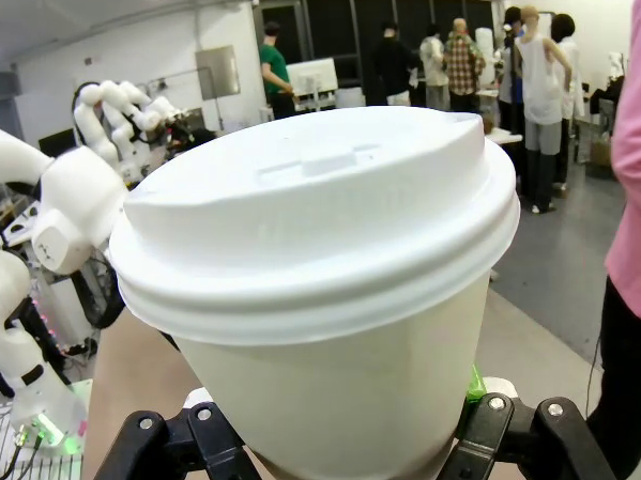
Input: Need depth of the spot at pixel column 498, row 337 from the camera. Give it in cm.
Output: About 176.2 centimeters.
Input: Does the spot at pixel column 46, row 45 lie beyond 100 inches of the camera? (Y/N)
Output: Y
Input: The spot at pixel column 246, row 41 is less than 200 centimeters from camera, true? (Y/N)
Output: N
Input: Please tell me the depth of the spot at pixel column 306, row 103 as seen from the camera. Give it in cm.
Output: I'd say 486.8 centimeters.
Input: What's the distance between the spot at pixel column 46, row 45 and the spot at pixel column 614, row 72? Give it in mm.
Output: Best guess: 7787 millimeters.
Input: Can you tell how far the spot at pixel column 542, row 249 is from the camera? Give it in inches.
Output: I'd say 93.1 inches.
